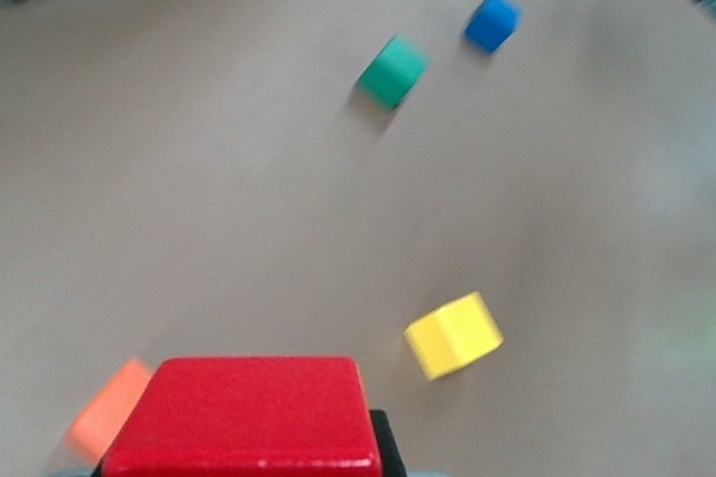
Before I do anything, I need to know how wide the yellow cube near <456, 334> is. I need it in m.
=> roughly 0.050 metres
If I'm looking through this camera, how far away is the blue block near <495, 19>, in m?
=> That's 0.780 metres.
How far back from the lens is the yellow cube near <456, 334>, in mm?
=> Estimated at 499 millimetres.
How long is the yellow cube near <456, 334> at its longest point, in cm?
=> I'd say 7.4 centimetres.
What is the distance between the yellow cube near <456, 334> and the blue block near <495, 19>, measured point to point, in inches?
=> Estimated: 18.6 inches.
